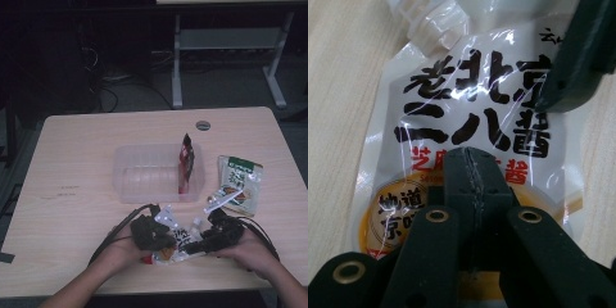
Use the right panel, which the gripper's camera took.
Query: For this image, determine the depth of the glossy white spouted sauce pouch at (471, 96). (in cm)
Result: 10 centimetres.
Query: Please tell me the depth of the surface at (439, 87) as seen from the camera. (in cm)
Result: 10 centimetres.
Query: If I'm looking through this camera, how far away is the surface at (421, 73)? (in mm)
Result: 106 millimetres.
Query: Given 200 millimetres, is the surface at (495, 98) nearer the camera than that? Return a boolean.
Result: True
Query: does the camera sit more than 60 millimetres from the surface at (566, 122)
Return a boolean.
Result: True
